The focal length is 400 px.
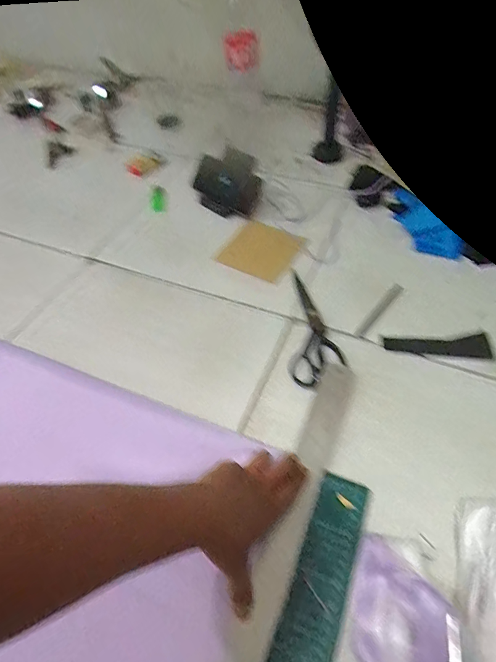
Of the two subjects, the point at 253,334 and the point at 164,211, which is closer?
the point at 253,334

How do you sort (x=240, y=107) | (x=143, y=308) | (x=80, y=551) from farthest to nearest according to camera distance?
(x=240, y=107) → (x=143, y=308) → (x=80, y=551)

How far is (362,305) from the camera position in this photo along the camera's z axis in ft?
2.127

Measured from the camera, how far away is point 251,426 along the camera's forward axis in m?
0.529

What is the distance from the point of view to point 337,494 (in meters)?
0.468

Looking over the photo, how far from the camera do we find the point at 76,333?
0.678m

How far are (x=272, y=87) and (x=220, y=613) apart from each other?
1.083 m

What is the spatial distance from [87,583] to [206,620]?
0.626 ft

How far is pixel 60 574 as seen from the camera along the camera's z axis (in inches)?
9.51

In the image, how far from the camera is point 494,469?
47.5 centimetres

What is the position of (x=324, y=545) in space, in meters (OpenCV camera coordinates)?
(0.084, 0.234, 0.434)

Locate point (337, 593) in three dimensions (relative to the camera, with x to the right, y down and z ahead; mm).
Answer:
(92, 269, 409)

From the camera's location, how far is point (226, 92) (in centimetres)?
103.4

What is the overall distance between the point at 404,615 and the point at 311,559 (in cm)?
9.7

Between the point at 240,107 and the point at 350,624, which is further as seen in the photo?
the point at 240,107

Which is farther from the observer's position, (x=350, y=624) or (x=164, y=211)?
(x=164, y=211)

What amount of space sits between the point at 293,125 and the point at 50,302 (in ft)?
2.514

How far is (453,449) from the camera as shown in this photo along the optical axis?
1.632 ft

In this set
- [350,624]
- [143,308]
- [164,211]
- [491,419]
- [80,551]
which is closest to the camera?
[80,551]

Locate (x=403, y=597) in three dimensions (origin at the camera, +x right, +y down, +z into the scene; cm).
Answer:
(14.8, 25.5, 38.1)

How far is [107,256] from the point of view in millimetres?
792

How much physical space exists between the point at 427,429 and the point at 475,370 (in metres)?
0.129
